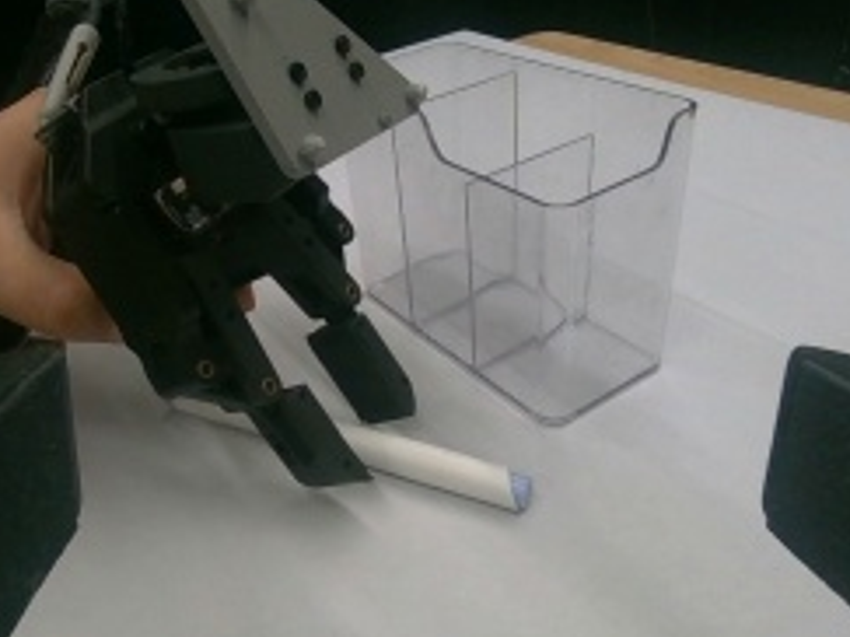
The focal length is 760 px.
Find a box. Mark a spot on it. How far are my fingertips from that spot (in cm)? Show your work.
Where the fingertips would meet: at (398, 369), depth: about 11.2 cm
Box: at (515, 194), depth: about 23.0 cm
Ahead = object depth - fingertip depth = 23.0 - 11.2 = 11.8 cm
Right of the fingertips: about 4.5 cm
Down from the fingertips: about -4.6 cm
Straight-line distance = sqrt(ahead^2 + right^2 + down^2) = sqrt(11.8^2 + 4.5^2 + (-4.6)^2) = 13.4 cm
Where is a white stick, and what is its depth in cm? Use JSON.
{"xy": [414, 460], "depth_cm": 24.8}
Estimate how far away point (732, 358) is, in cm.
29.0
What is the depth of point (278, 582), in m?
0.226
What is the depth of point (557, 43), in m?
0.720
